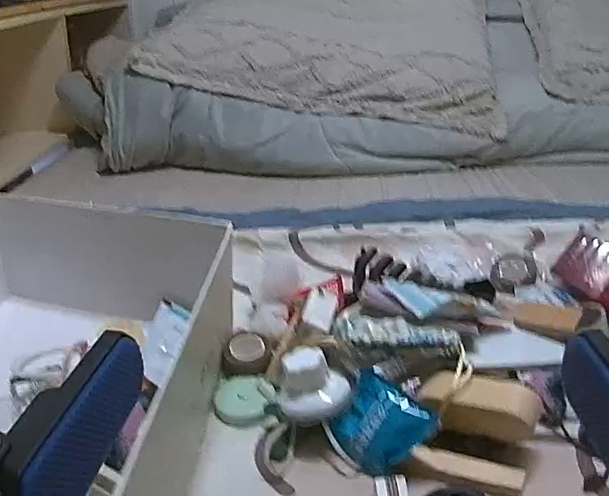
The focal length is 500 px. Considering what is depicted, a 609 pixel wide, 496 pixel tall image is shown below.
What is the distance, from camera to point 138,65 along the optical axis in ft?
2.70

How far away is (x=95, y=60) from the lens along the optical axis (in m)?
0.91

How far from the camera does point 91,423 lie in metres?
0.09

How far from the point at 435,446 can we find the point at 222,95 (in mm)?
688

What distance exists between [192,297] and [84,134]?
28.28 inches

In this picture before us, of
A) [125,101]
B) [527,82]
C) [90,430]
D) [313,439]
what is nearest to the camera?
[90,430]

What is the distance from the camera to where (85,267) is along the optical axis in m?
0.46

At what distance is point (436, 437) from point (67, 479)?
0.987ft

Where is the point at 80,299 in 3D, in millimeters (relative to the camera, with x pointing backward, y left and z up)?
(-473, 226, -56)

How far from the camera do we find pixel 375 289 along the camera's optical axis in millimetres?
397

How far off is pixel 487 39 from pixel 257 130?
1.758 ft

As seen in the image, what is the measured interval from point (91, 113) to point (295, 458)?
805mm

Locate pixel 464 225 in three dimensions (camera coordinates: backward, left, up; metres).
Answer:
(-0.556, -0.183, 0.023)

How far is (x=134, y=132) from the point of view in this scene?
0.81 meters

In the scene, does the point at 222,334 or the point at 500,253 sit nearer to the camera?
the point at 222,334

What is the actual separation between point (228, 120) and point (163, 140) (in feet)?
0.39

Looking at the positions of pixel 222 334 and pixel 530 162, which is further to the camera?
pixel 530 162

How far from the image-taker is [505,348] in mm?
367

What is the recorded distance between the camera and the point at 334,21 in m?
0.95

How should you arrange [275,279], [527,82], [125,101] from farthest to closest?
[527,82]
[125,101]
[275,279]

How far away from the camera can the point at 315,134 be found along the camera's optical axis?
83.3cm

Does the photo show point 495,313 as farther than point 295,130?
No

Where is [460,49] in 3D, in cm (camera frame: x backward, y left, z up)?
(-87.1, -29.5, 37.4)
